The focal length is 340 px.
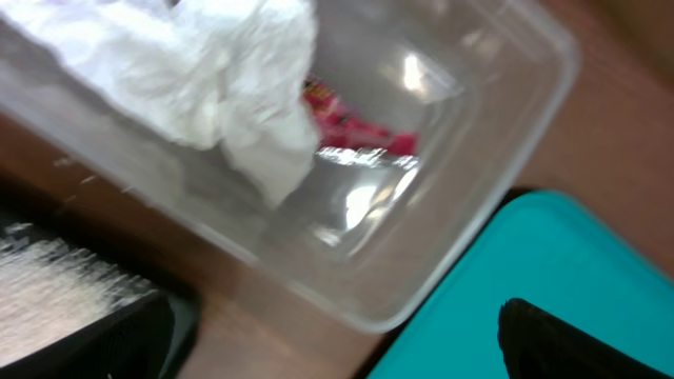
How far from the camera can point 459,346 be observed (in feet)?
0.992

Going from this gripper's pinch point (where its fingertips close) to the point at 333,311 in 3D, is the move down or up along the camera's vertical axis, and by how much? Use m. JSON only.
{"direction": "down", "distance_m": 0.029}

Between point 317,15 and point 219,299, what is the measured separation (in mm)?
237

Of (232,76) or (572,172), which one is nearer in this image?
(232,76)

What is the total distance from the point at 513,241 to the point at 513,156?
0.146m

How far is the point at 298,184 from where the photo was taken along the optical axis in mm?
245

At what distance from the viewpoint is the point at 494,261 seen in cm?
29.7

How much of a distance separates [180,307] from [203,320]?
22 mm

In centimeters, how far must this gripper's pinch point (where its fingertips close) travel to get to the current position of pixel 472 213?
11.8

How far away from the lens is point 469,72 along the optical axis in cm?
26.4

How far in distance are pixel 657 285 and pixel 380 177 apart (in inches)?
10.88

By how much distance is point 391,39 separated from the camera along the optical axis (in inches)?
10.52

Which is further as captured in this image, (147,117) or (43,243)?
(43,243)

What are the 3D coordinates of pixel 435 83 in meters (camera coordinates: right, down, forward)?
(0.078, -0.086, 0.274)

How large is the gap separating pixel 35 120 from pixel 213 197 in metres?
0.134

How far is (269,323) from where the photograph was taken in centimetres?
28.3

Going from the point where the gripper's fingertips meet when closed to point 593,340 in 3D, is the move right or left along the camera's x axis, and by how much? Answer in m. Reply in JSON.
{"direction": "right", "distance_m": 0.052}

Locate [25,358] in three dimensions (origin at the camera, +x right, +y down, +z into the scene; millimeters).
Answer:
(-54, 29, 59)

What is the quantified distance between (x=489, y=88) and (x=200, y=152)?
225mm

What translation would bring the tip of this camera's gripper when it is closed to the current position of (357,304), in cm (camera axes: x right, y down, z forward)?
(1.8, 6.2, 19.4)

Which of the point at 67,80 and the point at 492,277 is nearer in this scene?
the point at 67,80

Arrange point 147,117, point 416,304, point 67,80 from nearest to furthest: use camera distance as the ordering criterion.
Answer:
point 416,304 < point 147,117 < point 67,80

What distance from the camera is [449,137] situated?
281 mm

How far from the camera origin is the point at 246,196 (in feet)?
0.878

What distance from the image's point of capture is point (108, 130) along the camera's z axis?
0.246m

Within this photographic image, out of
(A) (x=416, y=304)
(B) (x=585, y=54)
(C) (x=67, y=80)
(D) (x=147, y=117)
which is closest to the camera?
(A) (x=416, y=304)

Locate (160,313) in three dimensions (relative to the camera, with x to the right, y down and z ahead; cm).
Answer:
(-4.6, 3.2, 8.9)
